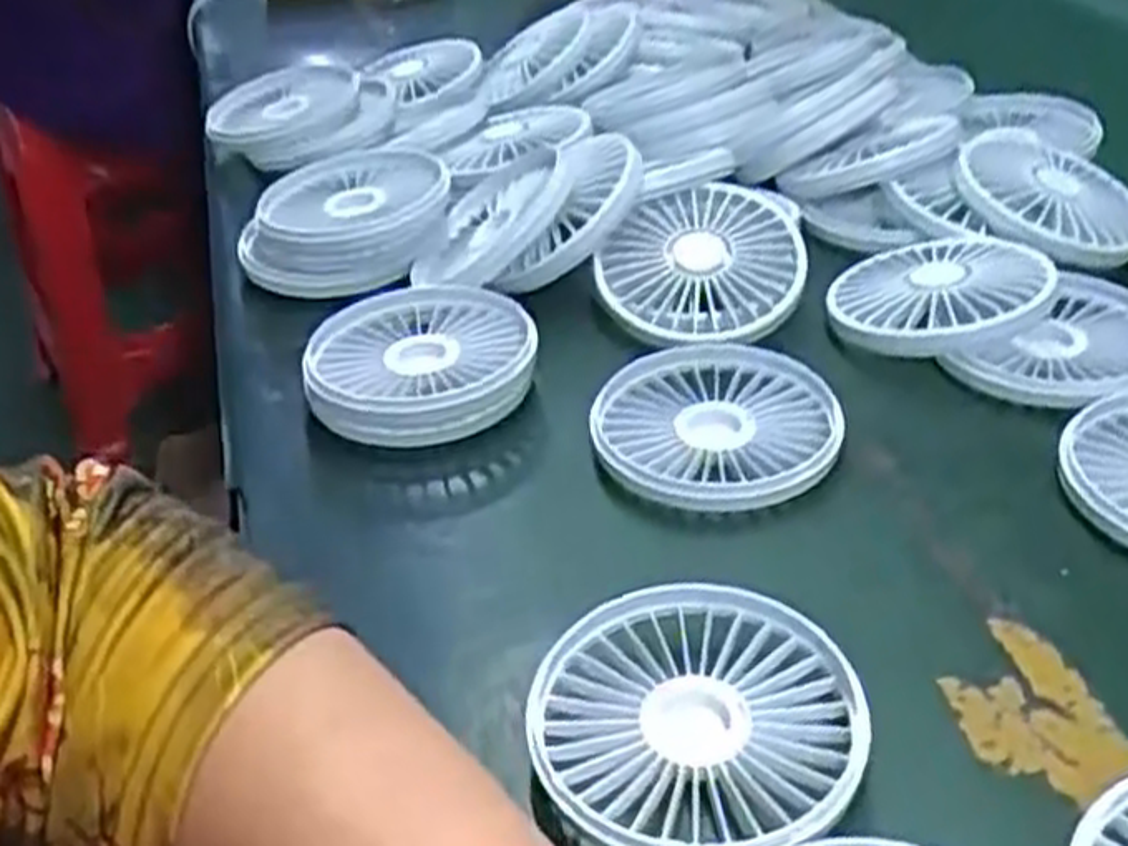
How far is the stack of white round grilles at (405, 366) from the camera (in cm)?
47.7
